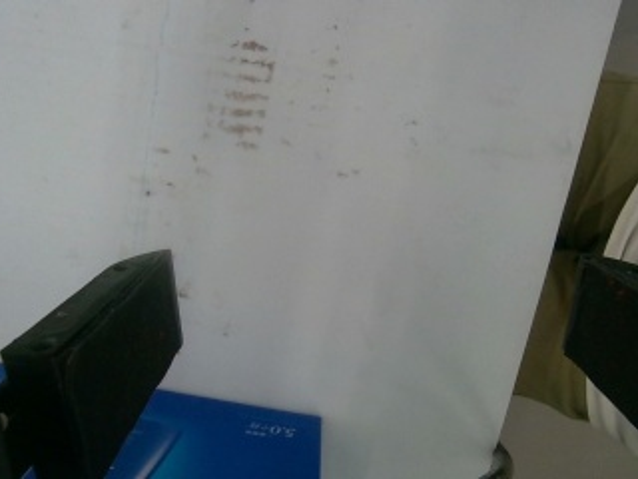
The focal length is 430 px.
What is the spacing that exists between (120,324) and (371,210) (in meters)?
0.248

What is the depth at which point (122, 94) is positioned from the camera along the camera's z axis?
29.7cm

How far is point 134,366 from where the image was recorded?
7.9 centimetres

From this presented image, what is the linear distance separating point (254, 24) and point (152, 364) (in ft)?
0.886

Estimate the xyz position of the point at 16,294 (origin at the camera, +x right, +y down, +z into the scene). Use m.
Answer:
(-0.216, 0.039, 0.311)

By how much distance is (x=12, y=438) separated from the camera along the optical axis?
62mm

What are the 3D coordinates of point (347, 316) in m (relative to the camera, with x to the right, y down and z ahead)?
(0.021, 0.056, 0.317)

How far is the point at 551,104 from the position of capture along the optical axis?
0.304 metres

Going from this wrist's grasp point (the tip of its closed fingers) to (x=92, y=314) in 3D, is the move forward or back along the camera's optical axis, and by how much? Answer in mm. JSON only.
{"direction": "back", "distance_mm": 43}

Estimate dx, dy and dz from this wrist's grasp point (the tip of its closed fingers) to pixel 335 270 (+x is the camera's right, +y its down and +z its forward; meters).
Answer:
(0.001, 0.015, 0.200)

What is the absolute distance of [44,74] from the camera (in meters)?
0.295

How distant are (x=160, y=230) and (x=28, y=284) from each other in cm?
10.3

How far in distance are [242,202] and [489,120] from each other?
184mm

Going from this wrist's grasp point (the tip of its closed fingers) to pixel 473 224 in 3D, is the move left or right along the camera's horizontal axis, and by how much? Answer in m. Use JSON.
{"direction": "right", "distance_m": 0.100}

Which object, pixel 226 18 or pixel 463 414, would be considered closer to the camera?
pixel 226 18

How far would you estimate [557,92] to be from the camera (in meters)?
0.303

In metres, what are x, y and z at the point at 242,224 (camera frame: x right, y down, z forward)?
(-0.054, -0.011, 0.308)

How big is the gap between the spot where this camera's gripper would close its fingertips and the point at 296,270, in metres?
0.202

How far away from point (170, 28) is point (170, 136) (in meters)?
0.072

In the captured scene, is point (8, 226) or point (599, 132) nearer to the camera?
point (8, 226)

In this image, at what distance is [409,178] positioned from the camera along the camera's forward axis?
1.009 ft

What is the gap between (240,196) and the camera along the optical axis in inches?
12.03

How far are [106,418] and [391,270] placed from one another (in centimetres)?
25.9

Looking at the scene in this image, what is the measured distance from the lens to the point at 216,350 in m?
0.318

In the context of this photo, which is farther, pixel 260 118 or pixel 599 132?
pixel 599 132
